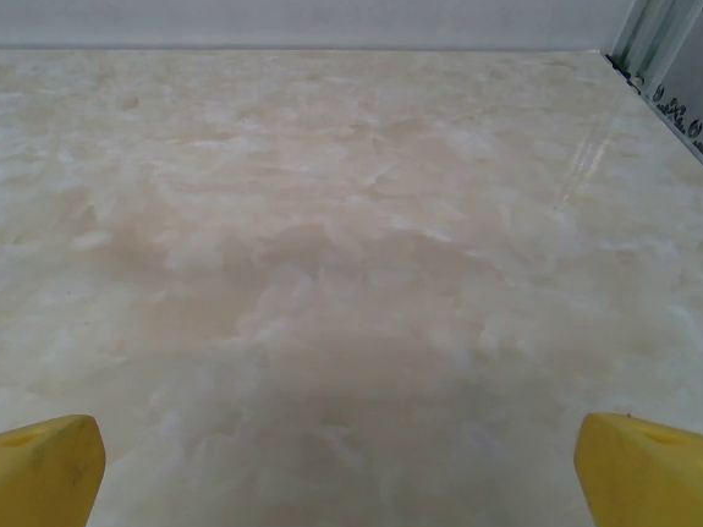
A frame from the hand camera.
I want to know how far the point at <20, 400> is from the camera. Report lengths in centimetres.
Depth: 17.8 cm.
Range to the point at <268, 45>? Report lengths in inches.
It's roughly 16.7 in from the lens.
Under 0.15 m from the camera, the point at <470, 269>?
no
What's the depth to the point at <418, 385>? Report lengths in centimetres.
Somewhere near 19.2 cm.
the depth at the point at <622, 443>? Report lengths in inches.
Around 3.2 in.
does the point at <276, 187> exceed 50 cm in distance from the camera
no
